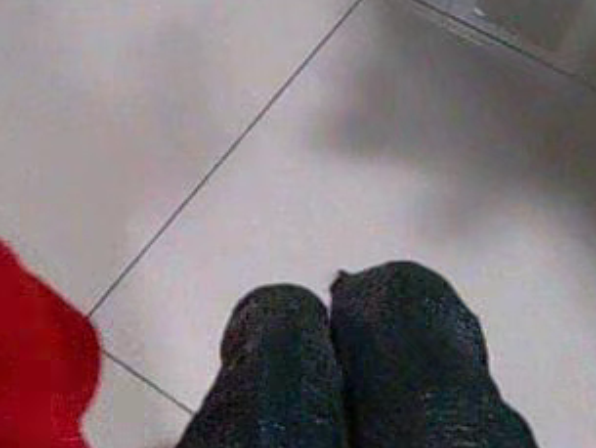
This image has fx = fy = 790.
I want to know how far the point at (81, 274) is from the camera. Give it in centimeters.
Estimated at 75.2 cm.
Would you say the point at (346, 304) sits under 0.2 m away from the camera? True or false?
true
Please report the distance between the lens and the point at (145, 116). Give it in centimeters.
Roughly 83.6 cm from the viewpoint.
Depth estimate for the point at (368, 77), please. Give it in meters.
Roughly 0.873 m from the viewpoint.
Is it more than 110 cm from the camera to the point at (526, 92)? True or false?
false
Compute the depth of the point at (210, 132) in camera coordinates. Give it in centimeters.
Roughly 83.1 cm.
